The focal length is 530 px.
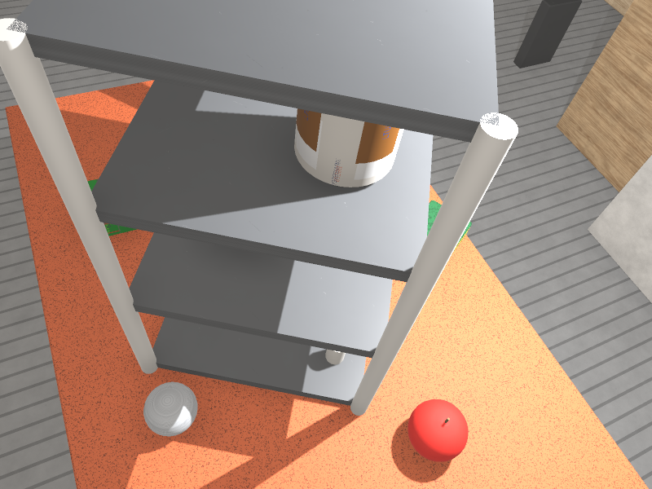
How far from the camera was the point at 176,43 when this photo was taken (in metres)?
0.262

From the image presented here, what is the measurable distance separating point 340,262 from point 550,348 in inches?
48.29

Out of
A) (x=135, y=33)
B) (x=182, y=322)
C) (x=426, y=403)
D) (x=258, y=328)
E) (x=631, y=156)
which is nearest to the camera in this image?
(x=135, y=33)

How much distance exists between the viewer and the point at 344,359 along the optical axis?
2.019ft

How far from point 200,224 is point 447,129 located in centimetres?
18.9

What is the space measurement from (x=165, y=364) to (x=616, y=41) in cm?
168.1

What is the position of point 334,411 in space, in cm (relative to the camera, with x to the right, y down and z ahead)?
(1.0, 18.8, 59.2)

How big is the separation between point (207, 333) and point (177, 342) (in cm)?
3.5

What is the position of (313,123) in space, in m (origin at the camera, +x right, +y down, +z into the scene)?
(-0.009, -0.083, 0.360)

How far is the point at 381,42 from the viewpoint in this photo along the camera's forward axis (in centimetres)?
28.1

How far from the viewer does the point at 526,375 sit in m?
0.644

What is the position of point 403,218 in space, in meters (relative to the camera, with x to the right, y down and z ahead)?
(0.057, -0.019, 0.391)

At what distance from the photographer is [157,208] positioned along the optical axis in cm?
37.2

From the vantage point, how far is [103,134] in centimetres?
79.5

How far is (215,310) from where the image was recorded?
0.482 metres

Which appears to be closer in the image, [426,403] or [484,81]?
[484,81]

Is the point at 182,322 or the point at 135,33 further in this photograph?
the point at 182,322

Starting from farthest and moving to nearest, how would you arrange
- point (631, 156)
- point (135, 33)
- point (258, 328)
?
point (631, 156) > point (258, 328) > point (135, 33)

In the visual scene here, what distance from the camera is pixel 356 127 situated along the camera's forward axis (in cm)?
34.6

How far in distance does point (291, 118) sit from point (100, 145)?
46.0 centimetres

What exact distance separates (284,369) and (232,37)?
414mm

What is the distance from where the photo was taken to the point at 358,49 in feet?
0.905
